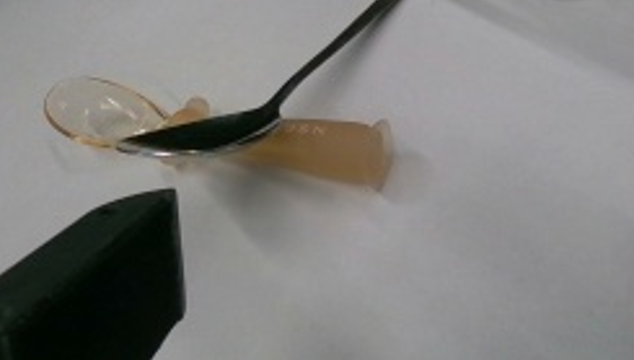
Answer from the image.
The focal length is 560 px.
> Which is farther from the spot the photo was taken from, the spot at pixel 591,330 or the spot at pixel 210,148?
spot at pixel 210,148
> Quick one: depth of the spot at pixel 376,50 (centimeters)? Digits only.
21.7
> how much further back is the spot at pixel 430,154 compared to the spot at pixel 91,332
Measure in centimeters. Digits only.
10.6
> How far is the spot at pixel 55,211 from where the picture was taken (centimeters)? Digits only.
20.2
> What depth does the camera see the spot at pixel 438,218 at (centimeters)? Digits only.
16.0
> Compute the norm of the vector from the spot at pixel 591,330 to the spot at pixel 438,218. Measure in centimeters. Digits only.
5.1
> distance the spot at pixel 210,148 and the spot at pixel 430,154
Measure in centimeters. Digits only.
6.8
